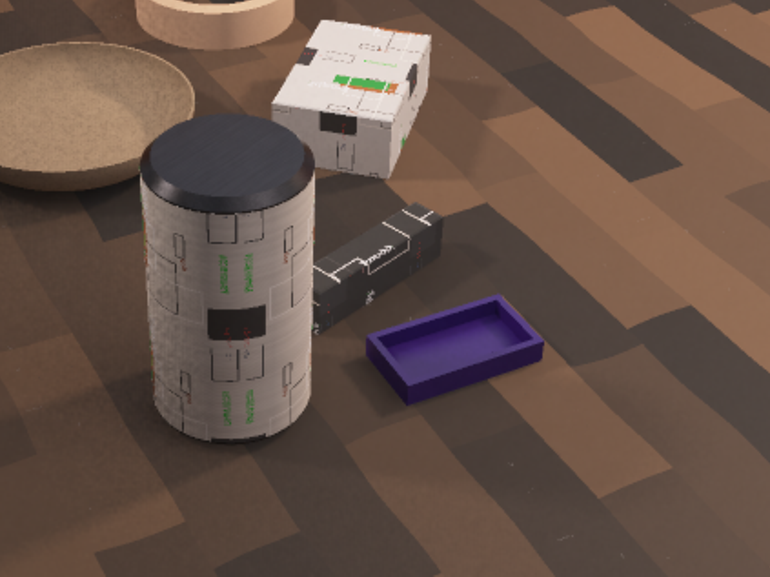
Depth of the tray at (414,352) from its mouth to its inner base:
0.3 inches
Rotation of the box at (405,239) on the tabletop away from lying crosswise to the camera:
48 deg
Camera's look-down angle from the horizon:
38 deg
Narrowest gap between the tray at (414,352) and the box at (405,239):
0.9 inches
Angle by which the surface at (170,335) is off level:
90 deg
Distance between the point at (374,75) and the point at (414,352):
7.5 inches
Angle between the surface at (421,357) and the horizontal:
0 deg
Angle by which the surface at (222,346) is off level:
90 deg
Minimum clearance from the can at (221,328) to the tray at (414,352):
1.2 inches
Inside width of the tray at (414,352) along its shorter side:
1.2 inches
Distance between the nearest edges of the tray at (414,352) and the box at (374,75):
4.6 inches
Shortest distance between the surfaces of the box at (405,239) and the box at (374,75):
2.1 inches
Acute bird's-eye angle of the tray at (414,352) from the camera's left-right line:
29 deg
